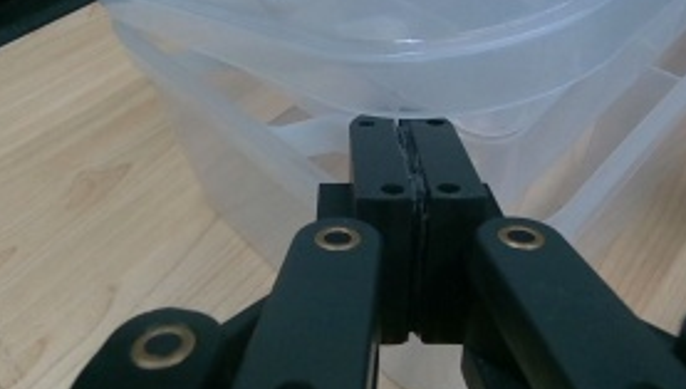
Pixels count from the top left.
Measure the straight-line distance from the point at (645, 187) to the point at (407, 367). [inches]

5.9

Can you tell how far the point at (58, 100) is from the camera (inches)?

13.2

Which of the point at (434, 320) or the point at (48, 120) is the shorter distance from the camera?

point at (434, 320)

